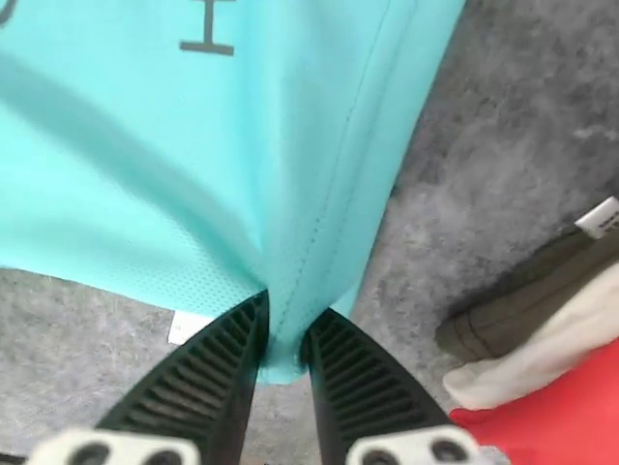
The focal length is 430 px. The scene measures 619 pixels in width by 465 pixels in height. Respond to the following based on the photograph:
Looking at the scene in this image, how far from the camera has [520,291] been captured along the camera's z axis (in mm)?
162

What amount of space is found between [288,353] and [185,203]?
64 mm

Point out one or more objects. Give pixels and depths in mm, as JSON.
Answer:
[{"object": "teal shirt", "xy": [194, 145], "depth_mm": 144}]

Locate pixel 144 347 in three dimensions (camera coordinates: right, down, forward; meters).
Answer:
(-0.084, 0.055, 0.211)

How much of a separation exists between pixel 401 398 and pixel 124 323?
155mm

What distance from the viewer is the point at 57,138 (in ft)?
0.484

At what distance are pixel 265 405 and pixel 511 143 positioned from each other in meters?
0.171

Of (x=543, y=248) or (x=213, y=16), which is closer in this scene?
(x=213, y=16)

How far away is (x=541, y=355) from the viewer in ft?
0.510

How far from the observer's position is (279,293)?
12.8 cm

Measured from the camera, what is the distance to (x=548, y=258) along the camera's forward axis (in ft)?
0.538

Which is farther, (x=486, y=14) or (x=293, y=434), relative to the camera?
(x=293, y=434)

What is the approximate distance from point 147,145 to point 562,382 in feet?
0.504

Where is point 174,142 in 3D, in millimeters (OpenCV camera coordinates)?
(-48, -30, 145)

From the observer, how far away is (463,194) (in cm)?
16.1

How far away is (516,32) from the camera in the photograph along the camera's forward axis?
5.22 inches

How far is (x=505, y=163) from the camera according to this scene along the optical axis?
0.154m

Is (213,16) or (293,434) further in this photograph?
(293,434)
